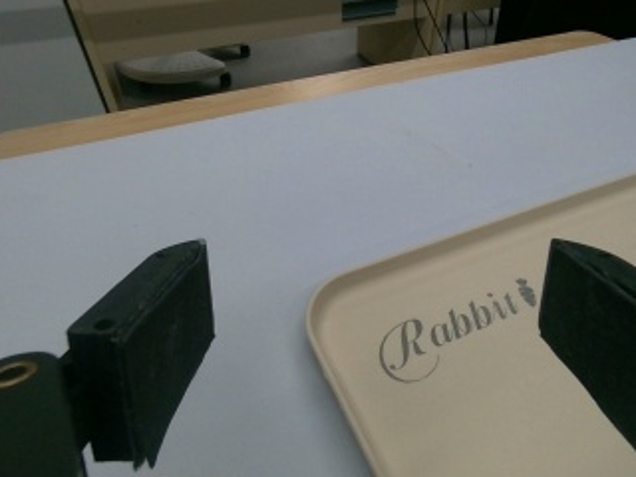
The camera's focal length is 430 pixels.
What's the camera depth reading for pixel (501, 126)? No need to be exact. 38 centimetres
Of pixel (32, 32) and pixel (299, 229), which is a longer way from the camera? pixel (32, 32)
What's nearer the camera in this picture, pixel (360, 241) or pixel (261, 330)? pixel (261, 330)
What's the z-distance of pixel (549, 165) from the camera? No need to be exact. 33 centimetres
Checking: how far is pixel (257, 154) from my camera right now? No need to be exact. 35 centimetres
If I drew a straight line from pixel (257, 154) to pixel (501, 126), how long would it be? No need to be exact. 22 centimetres
